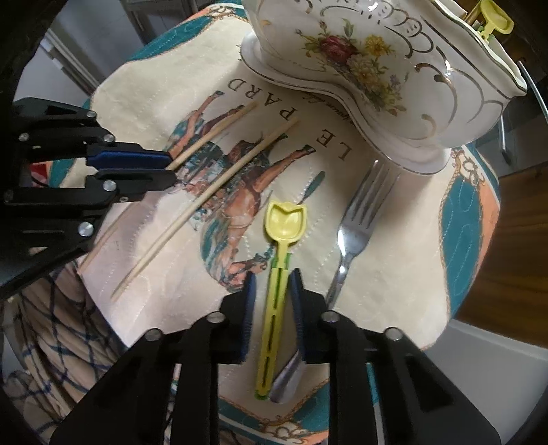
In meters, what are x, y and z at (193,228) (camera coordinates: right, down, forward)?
(-0.052, 0.001, 0.127)

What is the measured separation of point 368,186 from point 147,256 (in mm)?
159

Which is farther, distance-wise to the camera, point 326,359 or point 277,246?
point 277,246

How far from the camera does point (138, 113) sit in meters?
0.134

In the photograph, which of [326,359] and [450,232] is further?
[450,232]

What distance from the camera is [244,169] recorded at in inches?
5.21

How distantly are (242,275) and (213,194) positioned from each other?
0.054 metres

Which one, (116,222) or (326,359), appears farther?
(116,222)

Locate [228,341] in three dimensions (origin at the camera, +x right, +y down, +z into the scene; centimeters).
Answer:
(-1.8, 4.4, 7.1)

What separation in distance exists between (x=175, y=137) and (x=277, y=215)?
0.096 metres

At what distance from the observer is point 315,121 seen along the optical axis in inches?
5.40

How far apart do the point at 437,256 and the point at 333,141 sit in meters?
0.122

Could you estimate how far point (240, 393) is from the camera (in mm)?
118

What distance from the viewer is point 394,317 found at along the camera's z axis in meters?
0.125

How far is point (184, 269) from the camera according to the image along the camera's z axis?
0.410 ft

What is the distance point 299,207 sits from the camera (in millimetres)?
128

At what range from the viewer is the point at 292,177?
13.3 centimetres

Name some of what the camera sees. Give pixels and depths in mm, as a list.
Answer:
- metal fork (356, 233): 131 mm
- white floral ceramic holder (393, 68): 63 mm
- yellow plastic spoon (286, 219): 129 mm
